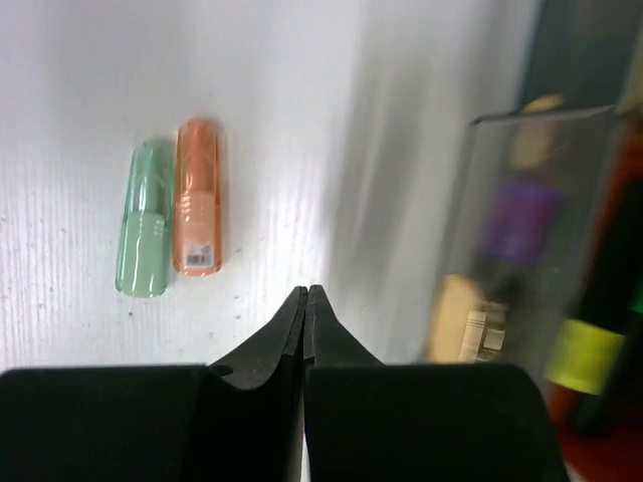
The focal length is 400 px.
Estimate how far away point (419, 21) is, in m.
0.23
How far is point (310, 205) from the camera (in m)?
0.24
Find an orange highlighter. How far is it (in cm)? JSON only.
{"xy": [197, 220], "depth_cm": 21.8}
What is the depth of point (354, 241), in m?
0.26
